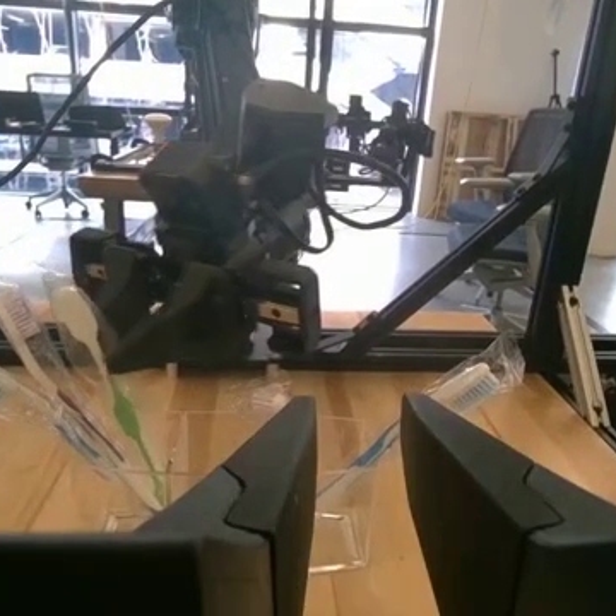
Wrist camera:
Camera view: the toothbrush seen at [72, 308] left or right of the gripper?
The toothbrush seen at [72, 308]? left.

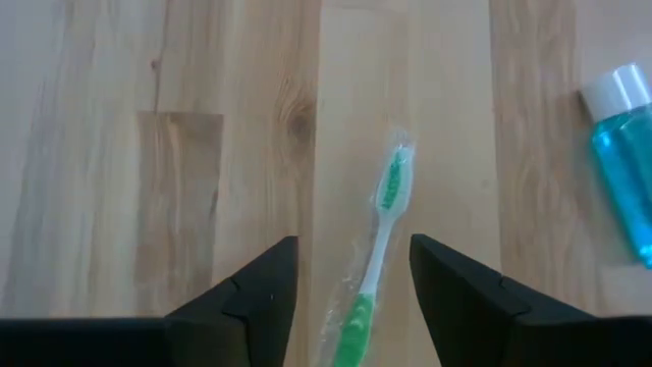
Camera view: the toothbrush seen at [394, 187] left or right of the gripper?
The toothbrush seen at [394, 187]? right.

